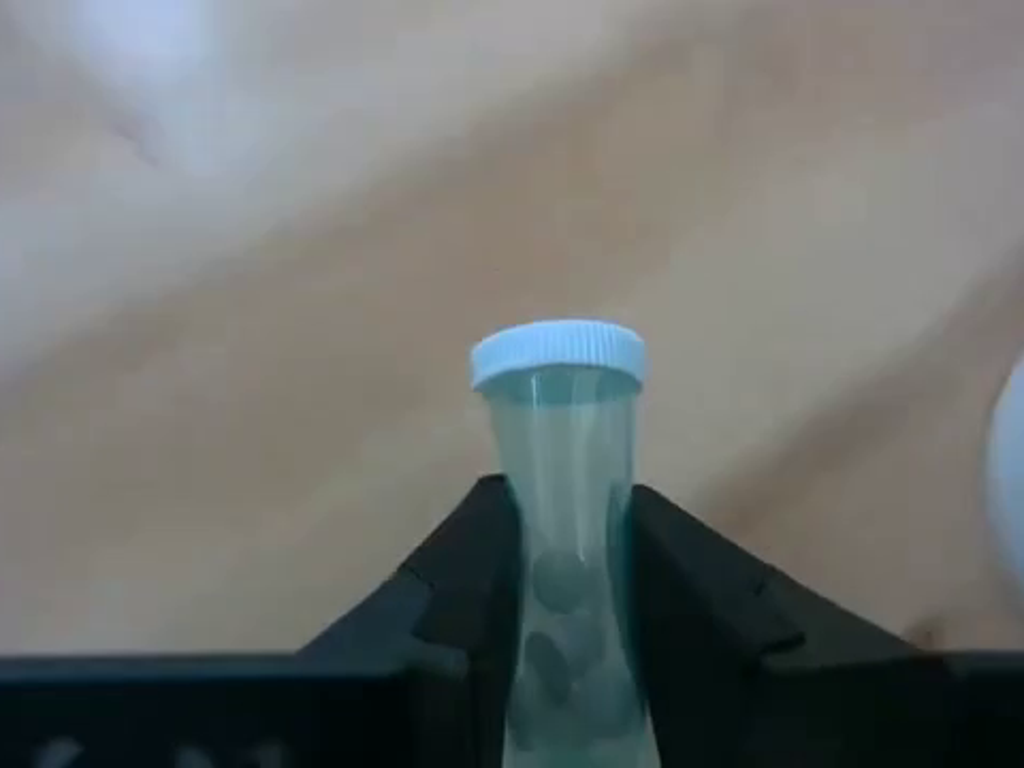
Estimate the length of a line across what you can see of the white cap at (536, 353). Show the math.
Real size ≈ 2.4 cm
Edge pixels: (471, 355), (642, 350)
Apparent size = √((642 - 471)² + (355 - 350)²) = 171 px
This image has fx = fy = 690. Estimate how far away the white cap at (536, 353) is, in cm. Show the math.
Distance = focal length · real size / apparent size = 690 · 2.4 / 171 = 9.7 cm
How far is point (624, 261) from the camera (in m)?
0.152
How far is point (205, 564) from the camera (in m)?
0.127
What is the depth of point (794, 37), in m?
0.176
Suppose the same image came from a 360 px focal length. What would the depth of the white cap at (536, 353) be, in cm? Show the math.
Distance = focal length · real size / apparent size = 360 · 2.4 / 171 = 5.1 cm
